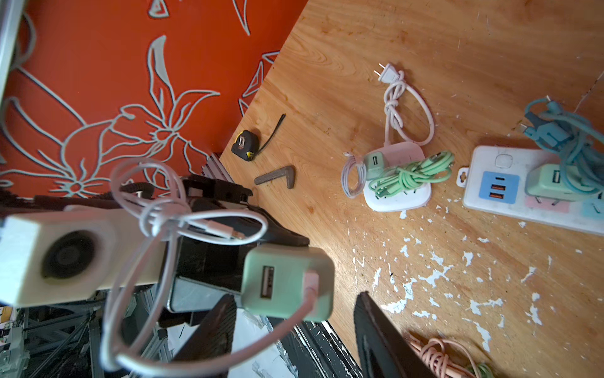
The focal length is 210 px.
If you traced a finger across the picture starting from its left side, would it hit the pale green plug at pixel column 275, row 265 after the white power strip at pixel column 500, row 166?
no

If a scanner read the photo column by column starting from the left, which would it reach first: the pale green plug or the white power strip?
the pale green plug

